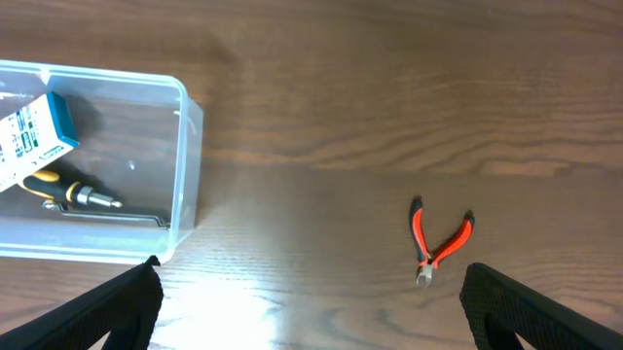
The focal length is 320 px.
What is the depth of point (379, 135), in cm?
41.1
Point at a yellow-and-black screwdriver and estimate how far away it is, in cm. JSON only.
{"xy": [44, 184], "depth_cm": 37.0}
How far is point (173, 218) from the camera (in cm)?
31.0
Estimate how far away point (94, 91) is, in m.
0.373
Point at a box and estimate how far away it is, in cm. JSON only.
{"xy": [137, 116], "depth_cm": 40.1}
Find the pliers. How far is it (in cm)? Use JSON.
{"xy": [426, 262], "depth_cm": 40.7}
